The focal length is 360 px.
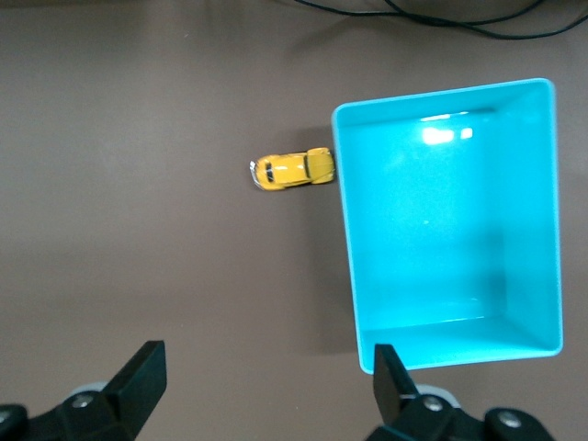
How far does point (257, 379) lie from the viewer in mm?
543

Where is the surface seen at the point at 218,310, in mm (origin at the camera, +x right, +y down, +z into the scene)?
(-117, 132, 533)

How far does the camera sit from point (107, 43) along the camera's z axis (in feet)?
1.63

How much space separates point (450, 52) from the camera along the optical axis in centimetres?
48.1

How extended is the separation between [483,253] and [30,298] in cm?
68.2

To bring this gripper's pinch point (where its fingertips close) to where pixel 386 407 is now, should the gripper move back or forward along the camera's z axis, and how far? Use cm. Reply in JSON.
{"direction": "back", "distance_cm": 3.7}

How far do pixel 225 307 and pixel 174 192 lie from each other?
0.610ft

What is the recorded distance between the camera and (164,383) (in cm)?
14.7

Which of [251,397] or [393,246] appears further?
[251,397]

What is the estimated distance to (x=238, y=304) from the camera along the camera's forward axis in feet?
1.74

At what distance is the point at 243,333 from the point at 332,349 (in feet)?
0.45

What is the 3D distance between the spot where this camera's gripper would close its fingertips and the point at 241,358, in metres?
0.41

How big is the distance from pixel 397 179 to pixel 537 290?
8.80 inches

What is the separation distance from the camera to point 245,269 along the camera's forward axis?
0.53 meters

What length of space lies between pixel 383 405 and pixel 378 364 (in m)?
0.01

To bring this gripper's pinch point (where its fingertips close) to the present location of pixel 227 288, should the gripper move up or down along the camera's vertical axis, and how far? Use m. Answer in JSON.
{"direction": "down", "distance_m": 0.038}

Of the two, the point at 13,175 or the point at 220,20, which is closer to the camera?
the point at 220,20

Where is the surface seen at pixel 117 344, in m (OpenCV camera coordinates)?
(-0.277, 0.190, 0.545)

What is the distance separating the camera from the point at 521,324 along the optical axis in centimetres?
47.7

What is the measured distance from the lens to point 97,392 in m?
0.11

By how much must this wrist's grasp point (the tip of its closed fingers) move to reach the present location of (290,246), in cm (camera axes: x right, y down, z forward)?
(0.3, -2.4, 35.5)

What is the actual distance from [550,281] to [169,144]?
52.2cm

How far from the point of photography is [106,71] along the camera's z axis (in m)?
0.50

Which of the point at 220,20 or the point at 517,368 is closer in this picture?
the point at 220,20

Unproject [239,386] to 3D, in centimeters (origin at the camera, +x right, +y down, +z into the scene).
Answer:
(-8.8, 25.3, 54.5)
